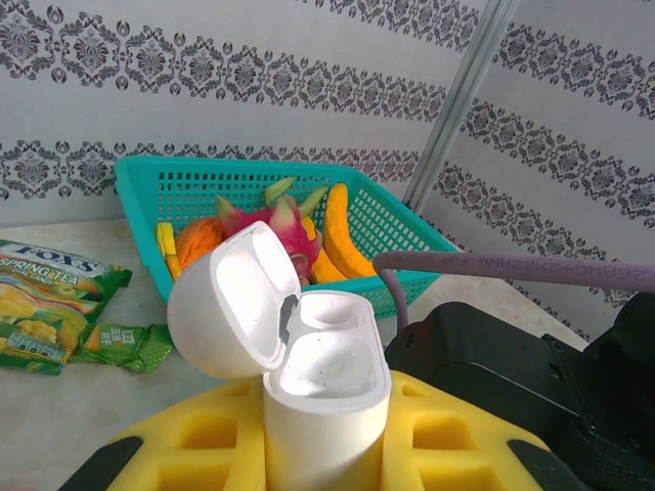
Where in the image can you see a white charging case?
(328, 404)

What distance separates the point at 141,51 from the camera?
439 mm

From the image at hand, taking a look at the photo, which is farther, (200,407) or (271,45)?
(271,45)

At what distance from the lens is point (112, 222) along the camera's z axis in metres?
0.52

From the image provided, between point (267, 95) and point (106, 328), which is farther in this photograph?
point (267, 95)

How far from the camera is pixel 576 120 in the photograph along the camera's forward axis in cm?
65.0

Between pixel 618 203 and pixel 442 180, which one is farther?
pixel 442 180

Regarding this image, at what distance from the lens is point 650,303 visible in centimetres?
15.6

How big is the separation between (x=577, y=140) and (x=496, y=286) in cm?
27.3

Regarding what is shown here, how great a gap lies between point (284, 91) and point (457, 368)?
520 mm

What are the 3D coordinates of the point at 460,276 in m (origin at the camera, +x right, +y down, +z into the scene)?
(0.228, 0.046, 0.659)

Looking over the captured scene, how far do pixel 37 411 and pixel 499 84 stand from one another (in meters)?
0.82

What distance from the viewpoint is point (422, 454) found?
5.9 cm

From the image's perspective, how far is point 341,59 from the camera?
1.966ft

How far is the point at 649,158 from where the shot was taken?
585 mm

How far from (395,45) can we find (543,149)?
31.4 centimetres

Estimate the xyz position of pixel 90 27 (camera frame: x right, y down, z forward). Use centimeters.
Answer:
(-23.1, -22.3, 39.9)

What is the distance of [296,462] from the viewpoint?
62 mm
